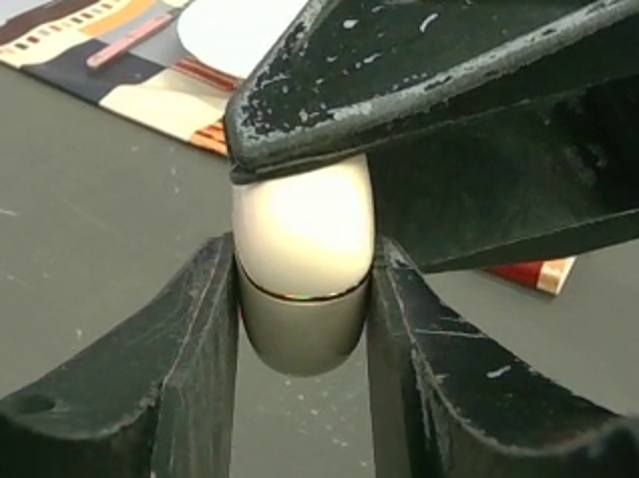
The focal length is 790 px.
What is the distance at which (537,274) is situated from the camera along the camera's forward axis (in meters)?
0.509

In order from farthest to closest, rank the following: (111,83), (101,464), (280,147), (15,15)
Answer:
(15,15) > (111,83) > (280,147) > (101,464)

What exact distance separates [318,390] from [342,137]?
1.111ft

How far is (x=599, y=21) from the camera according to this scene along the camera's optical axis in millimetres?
110

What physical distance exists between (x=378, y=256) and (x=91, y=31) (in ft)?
2.190

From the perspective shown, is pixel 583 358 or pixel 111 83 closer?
pixel 583 358

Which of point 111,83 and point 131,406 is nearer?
point 131,406

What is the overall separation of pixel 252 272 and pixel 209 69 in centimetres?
58.8

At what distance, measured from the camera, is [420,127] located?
11.9cm

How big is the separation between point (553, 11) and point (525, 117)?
6.1 cm

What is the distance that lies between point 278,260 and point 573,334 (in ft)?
1.335

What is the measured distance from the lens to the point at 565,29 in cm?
11.2

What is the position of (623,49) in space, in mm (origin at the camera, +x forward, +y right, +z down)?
(115, 45, -28)

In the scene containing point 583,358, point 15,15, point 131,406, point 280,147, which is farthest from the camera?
point 15,15

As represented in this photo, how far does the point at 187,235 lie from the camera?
0.525m

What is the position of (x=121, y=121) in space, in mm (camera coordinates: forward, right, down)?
(621, -159, -95)

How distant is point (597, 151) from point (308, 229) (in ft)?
0.285

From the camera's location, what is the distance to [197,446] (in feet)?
0.299

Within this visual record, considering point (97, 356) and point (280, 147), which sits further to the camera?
point (280, 147)

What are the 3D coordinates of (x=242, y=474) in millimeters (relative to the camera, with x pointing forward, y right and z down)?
(397, -38, 115)

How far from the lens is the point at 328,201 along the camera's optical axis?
0.121 meters

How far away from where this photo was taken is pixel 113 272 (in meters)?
0.493

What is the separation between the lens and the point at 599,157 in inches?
6.89
